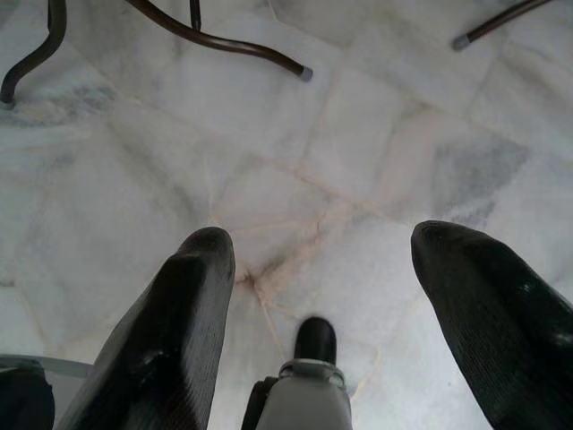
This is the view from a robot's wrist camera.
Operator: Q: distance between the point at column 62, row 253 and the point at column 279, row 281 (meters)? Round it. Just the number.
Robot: 0.42
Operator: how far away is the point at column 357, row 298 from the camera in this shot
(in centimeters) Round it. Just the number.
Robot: 65
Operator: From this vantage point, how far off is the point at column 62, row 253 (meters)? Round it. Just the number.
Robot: 0.69
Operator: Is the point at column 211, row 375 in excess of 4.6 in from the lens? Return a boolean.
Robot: false
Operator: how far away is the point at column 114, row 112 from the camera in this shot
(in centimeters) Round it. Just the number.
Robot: 76
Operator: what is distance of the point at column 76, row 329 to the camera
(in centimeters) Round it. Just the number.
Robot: 66
